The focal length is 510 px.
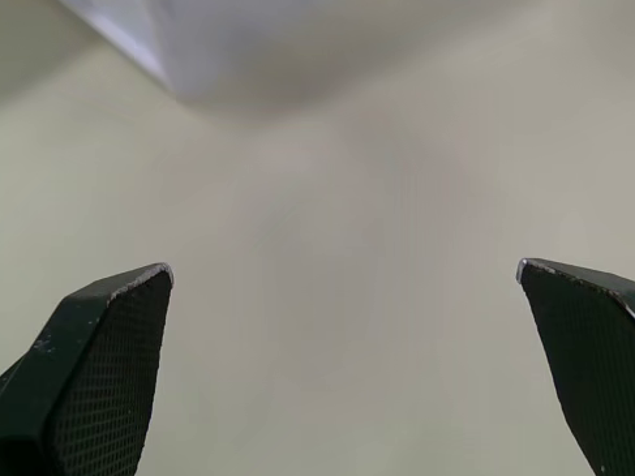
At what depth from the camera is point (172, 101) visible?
23.8 cm

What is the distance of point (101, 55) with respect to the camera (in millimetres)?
248

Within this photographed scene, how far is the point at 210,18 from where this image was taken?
0.23 metres

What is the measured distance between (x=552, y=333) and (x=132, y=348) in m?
0.07

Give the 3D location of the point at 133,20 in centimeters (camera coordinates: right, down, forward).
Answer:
(-8.2, -9.7, 22.5)

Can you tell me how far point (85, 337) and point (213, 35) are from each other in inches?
8.12

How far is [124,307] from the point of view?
7.6 centimetres

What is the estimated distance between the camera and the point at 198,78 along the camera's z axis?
0.24 meters

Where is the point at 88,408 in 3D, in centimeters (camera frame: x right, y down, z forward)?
(-2.9, 2.1, 6.3)

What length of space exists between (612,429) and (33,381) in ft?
0.26

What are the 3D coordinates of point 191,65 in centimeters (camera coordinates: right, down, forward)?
(-6.0, -8.2, 24.1)

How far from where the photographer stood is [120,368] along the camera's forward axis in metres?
0.07

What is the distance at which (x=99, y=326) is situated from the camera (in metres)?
0.07

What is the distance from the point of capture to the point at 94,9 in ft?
0.82

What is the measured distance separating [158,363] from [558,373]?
7.2 centimetres

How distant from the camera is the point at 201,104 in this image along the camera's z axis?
23.7cm
